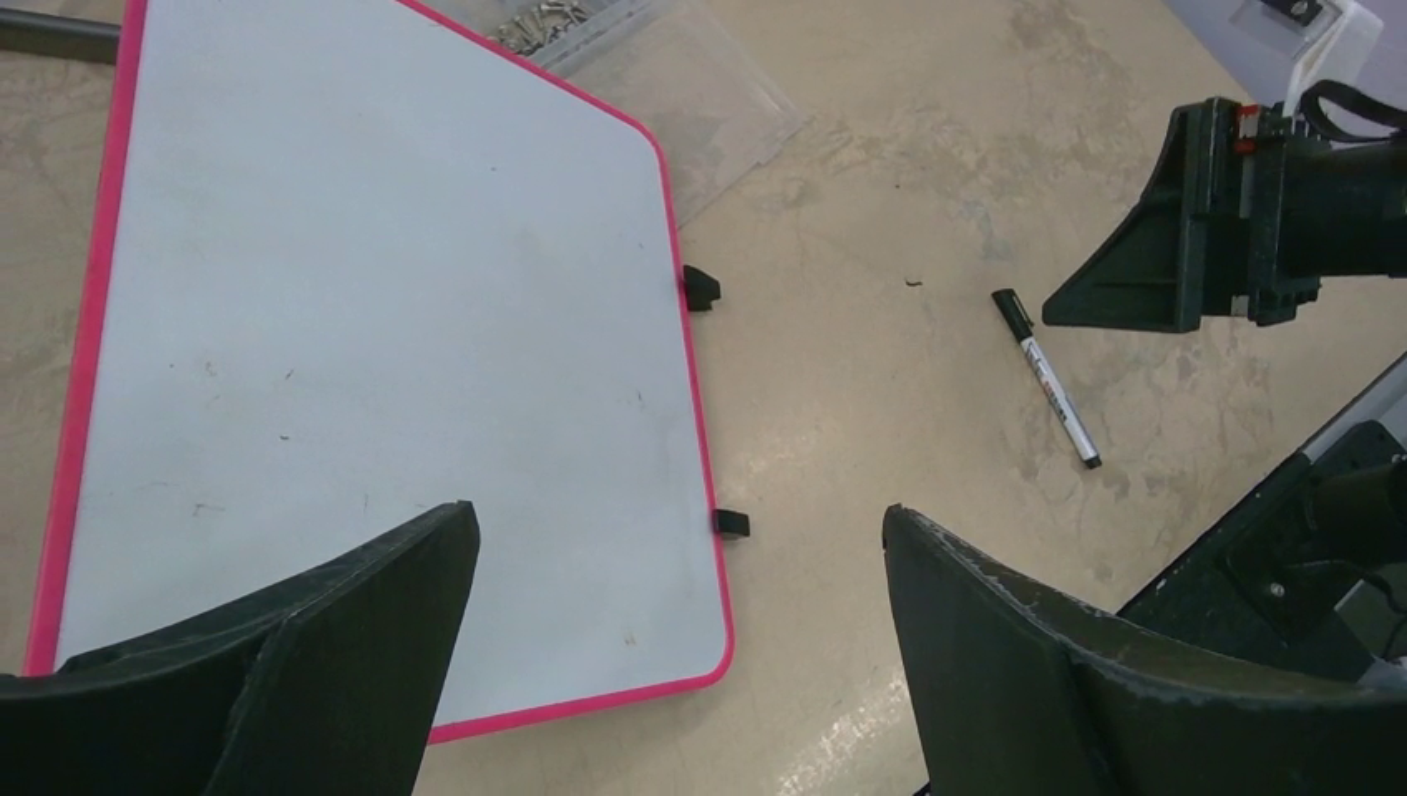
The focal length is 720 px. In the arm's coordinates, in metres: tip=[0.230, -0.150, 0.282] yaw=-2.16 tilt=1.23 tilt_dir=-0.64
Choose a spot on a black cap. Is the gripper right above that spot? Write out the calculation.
Black cap: at (1012, 314)
Where the gripper would land: (623, 614)
Offset right in the image ≈ 0.269 m
Offset up in the image ≈ 0.218 m
Image right, in the arm's axes = (cos(yaw), sin(yaw)) = (cos(-2.16), sin(-2.16)) = (-0.556, -0.831)
Image up, in the arm's axes = (-sin(yaw), cos(yaw)) = (0.831, -0.556)
Move = offset right · image right + offset up · image up = 0.269 · (-0.556, -0.831) + 0.218 · (0.831, -0.556) = (0.032, -0.345) m
Goal = tip + move = (0.230, -0.150) + (0.032, -0.345) = (0.262, -0.495) m
Distance to move = √(0.032² + (-0.345)²) = 0.346 m
Lined up (within 0.02 m)? 0.346 ≥ 0.02, so no
